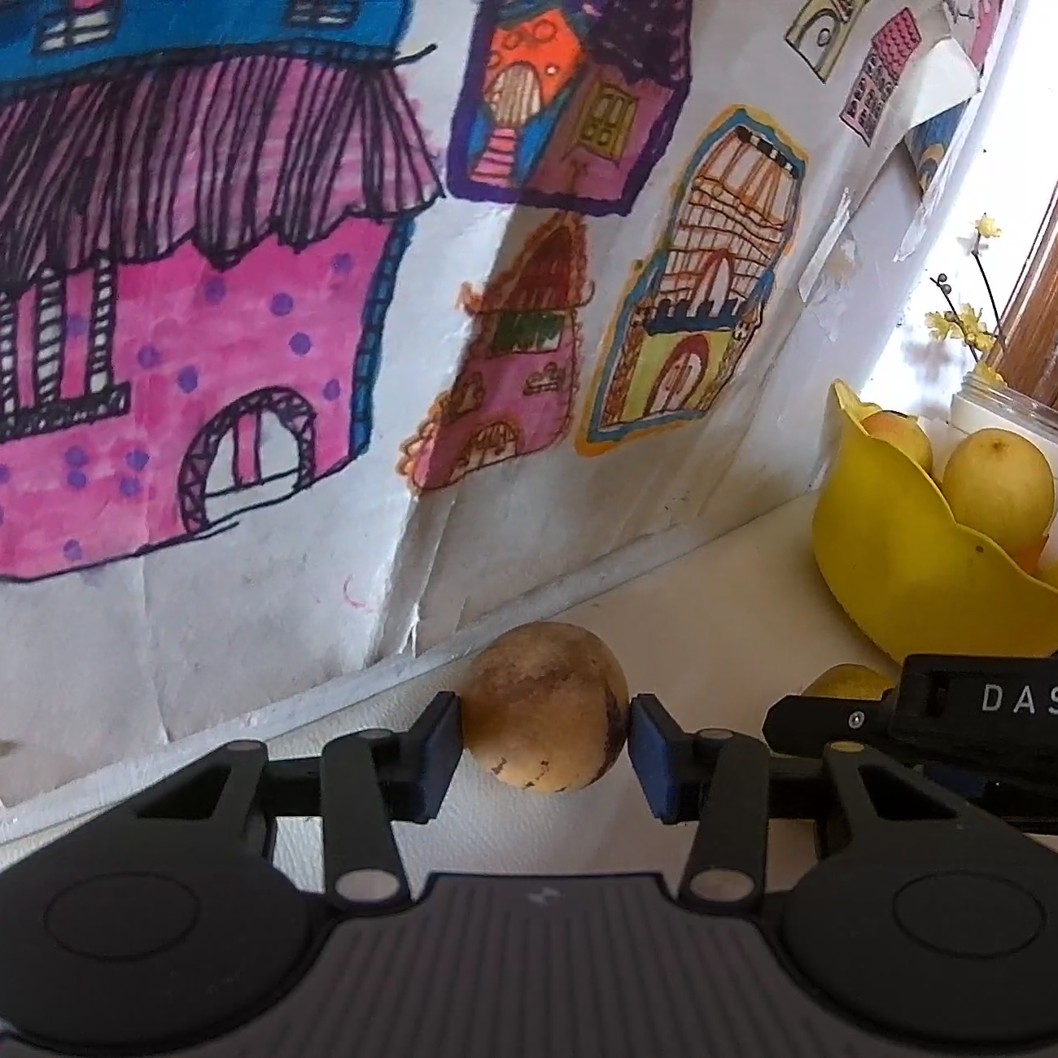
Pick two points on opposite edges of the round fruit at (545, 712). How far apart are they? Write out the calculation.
Real size ≈ 4.3 cm
Endpoints: (530, 622), (559, 792)
Size in pixels = √((559 − 530)² + (792 − 622)²) = 172 px
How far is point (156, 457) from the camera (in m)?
0.072
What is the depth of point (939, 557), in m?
0.227
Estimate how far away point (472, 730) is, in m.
0.141
